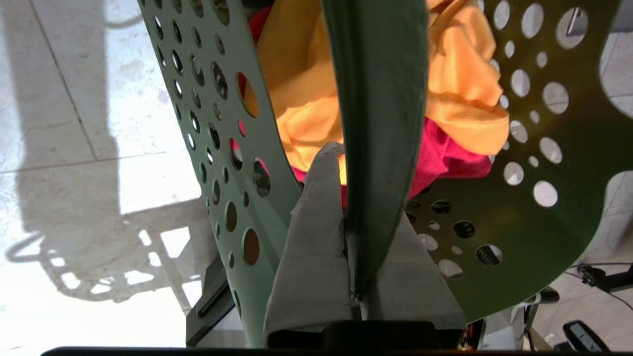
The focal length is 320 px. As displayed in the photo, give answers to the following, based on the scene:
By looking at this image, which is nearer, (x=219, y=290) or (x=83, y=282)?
(x=219, y=290)

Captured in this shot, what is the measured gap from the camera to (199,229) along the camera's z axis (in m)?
0.624

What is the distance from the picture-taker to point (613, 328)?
1.064 metres

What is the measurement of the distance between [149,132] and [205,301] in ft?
0.925

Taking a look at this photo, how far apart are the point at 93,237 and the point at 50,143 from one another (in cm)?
18.1

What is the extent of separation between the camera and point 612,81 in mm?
750

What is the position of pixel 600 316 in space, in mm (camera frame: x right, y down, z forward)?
(911, 432, 1017)

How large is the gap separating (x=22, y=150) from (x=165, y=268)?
1.011 feet

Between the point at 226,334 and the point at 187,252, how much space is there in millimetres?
291

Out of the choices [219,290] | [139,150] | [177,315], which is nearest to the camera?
[219,290]

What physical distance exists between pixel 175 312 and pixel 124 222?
24.3 centimetres

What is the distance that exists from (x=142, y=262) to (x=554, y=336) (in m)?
1.187

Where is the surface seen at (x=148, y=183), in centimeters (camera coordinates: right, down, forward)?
(-28.9, 0.4, 55.7)

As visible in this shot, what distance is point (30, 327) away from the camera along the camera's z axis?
0.603m

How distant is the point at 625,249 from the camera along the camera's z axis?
34.68 inches

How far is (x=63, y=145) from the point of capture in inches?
19.57

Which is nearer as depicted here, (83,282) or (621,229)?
(83,282)

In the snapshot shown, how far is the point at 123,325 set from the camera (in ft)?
2.212

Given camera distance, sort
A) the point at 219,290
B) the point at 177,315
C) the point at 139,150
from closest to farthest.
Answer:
the point at 219,290, the point at 139,150, the point at 177,315

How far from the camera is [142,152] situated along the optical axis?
0.529 meters

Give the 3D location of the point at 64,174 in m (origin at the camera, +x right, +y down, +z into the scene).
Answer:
(-0.406, -0.011, 0.517)

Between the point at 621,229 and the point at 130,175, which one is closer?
the point at 130,175

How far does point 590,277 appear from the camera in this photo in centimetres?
82.7
